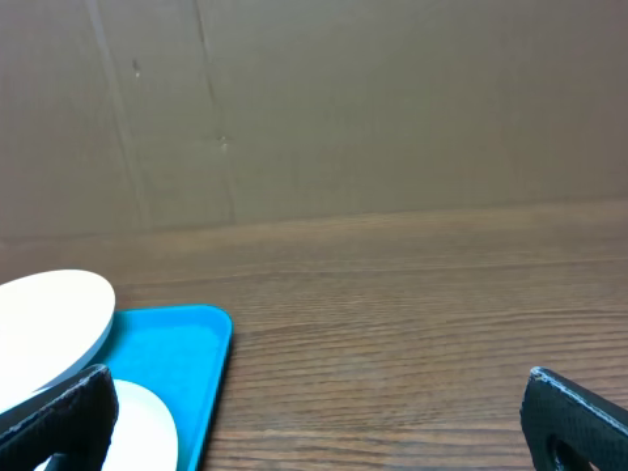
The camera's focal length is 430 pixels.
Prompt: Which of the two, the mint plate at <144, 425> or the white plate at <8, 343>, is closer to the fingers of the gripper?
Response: mint plate

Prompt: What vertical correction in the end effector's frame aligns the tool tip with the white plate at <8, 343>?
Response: down by 0.192 m

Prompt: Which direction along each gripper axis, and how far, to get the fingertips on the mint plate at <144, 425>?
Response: left by 0.124 m, down by 0.180 m and forward by 0.145 m

